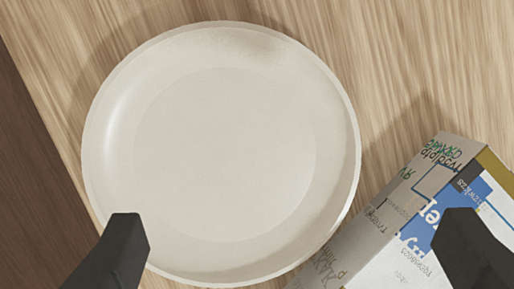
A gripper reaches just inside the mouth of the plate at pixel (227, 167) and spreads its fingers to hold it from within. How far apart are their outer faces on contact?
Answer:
roughly 15.8 cm
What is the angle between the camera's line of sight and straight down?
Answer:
roughly 15°
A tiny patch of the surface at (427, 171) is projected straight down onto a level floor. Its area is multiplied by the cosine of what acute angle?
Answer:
roughly 90°
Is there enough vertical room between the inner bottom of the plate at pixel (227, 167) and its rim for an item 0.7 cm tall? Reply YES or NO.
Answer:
YES
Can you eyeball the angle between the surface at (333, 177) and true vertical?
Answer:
roughly 65°
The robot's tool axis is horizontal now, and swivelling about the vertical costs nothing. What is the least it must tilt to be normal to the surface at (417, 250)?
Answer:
roughly 90°
